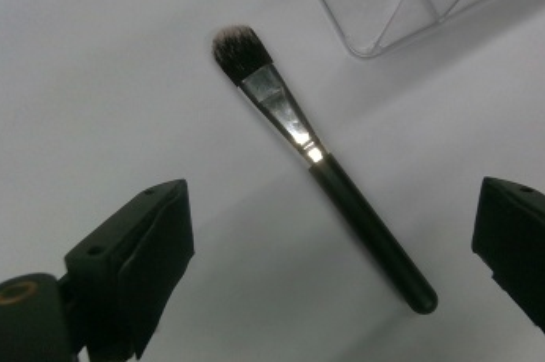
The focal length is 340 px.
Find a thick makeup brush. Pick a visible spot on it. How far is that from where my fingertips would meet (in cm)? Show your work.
Where the fingertips would meet: at (329, 196), depth ≈ 11.4 cm
Thick makeup brush: at (320, 164), depth ≈ 14.0 cm
Forward = object depth - fingertip depth = 14.0 - 11.4 = 2.6 cm
Right of the fingertips ≈ -0.1 cm
Down from the fingertips ≈ -1.1 cm
Distance = √(forward² + right² + down²) = √(2.6² + (-0.1)² + (-1.1)²) = 2.8 cm
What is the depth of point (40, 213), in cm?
13.8
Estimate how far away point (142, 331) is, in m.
0.069
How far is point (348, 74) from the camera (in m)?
0.149
